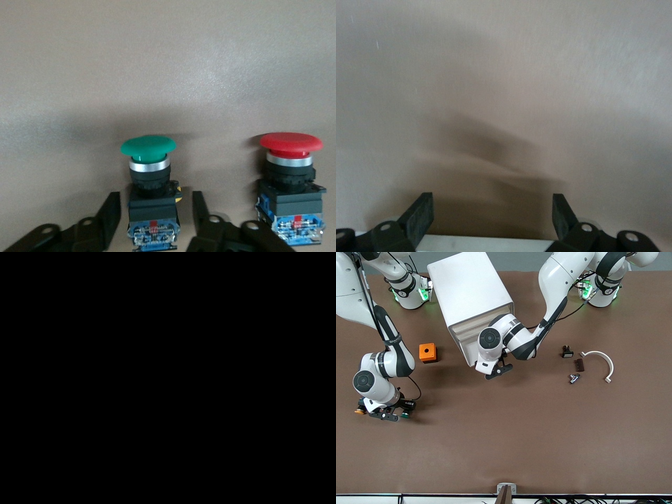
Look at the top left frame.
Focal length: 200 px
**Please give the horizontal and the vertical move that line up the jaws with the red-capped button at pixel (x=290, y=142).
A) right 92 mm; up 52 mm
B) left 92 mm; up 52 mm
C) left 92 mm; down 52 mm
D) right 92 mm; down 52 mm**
A

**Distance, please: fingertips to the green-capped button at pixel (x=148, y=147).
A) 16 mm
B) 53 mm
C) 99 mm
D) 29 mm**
B

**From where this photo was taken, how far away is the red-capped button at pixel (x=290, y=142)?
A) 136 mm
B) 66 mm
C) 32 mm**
A

